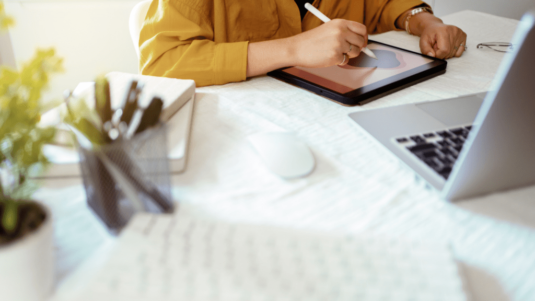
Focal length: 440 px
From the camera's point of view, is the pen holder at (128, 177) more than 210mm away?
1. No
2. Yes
2.
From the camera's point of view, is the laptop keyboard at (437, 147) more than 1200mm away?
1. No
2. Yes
1.
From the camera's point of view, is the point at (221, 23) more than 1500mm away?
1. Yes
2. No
2.
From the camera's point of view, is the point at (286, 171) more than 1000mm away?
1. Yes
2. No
2.
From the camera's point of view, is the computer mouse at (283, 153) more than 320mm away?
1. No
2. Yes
2.
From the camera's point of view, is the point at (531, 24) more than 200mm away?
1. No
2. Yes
2.
